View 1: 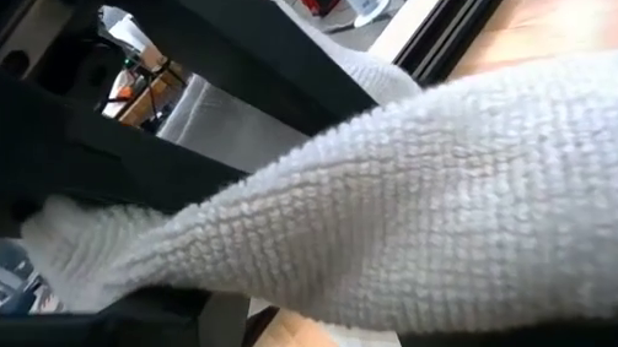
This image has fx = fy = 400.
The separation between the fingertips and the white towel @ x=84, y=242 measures 6.1 cm.
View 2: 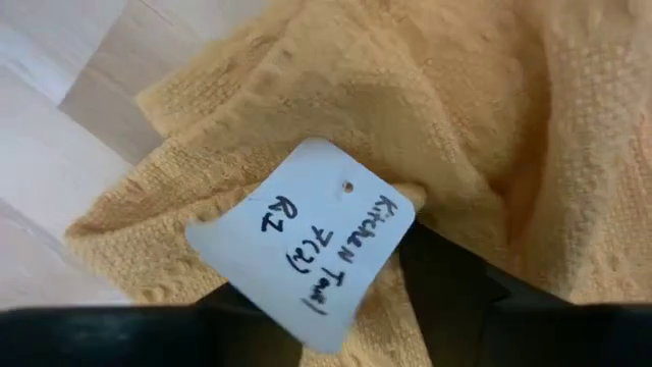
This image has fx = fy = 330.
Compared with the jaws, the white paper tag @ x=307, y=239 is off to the left.
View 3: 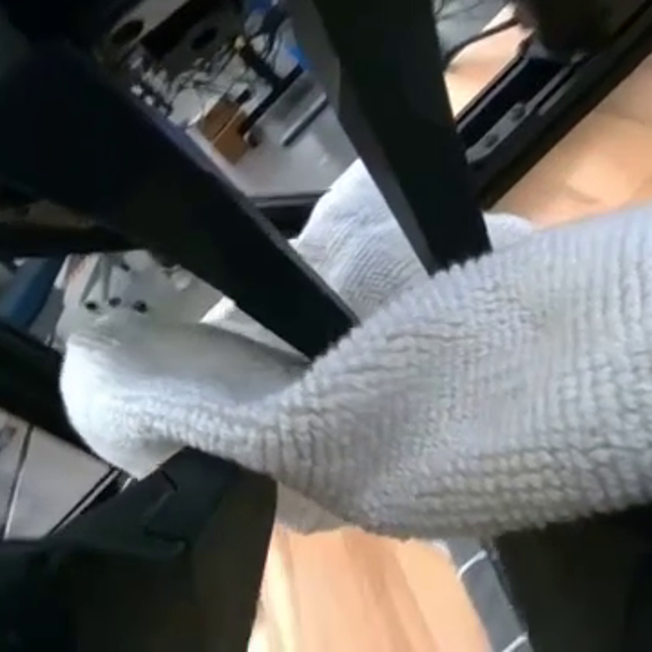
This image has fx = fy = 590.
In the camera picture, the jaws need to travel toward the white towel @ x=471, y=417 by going up.
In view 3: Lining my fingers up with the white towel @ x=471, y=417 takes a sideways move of 0.8 cm right.
